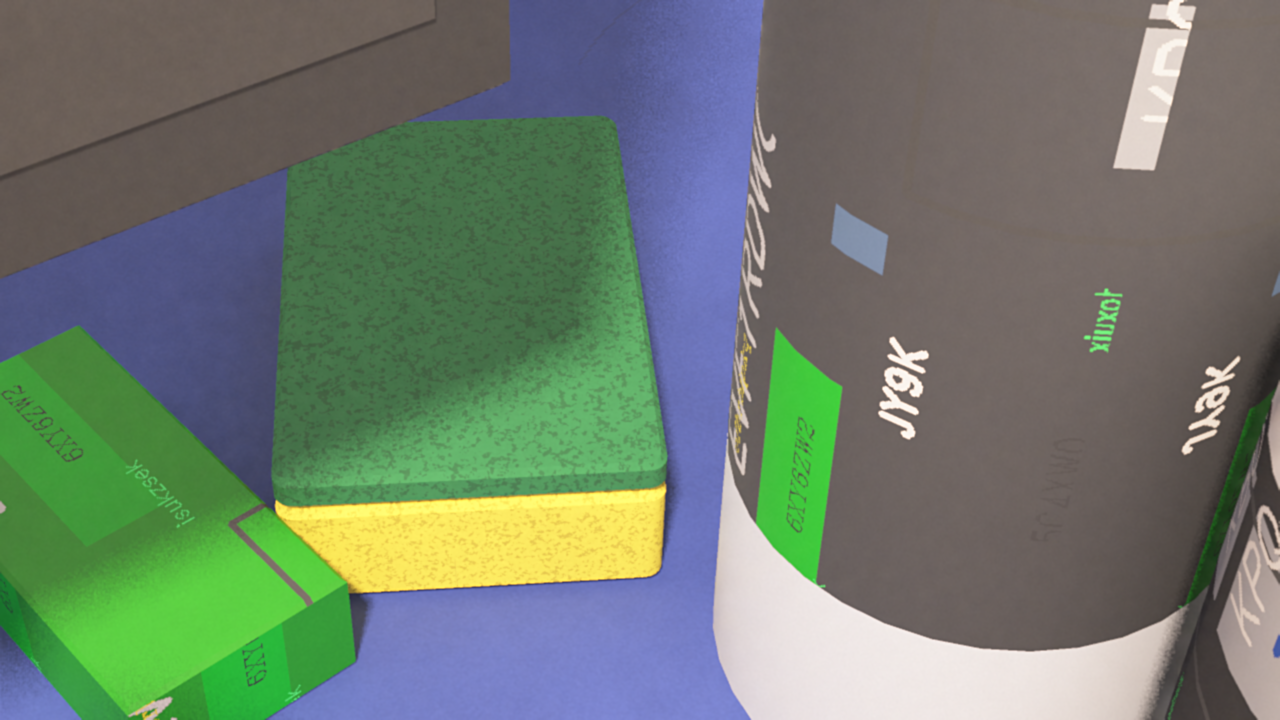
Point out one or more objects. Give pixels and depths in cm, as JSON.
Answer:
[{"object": "sponge", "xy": [468, 359], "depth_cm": 32.2}]

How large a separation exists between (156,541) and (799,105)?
12.9 cm

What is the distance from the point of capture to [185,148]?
0.602 ft

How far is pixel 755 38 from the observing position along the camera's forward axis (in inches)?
17.53

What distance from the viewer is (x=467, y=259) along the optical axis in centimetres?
34.1

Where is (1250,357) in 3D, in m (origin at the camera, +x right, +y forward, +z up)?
(0.073, 0.237, 0.000)

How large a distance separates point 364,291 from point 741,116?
0.12 meters

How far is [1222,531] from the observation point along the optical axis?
26.5 cm

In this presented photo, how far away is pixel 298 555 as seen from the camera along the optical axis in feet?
0.98

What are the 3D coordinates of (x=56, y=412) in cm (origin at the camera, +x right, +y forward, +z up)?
(-9.5, 32.1, -0.9)

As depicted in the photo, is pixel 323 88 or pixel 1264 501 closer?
pixel 323 88

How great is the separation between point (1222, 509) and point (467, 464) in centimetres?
11.3

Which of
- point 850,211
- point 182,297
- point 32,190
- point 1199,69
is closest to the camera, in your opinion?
point 32,190

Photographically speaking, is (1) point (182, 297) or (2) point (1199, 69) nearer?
(2) point (1199, 69)

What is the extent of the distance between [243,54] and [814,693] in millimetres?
144

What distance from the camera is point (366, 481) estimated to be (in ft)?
0.99

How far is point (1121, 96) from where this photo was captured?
20.5 centimetres

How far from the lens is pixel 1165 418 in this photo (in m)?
0.24
